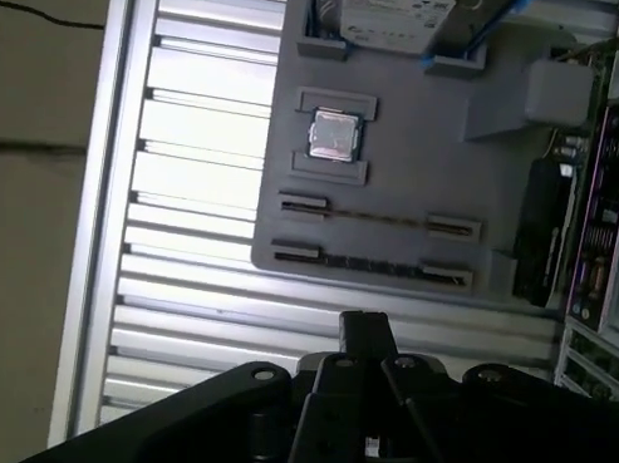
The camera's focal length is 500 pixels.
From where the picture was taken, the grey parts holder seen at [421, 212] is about 36.5 centimetres away.
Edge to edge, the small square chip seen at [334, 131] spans 3.6 centimetres.
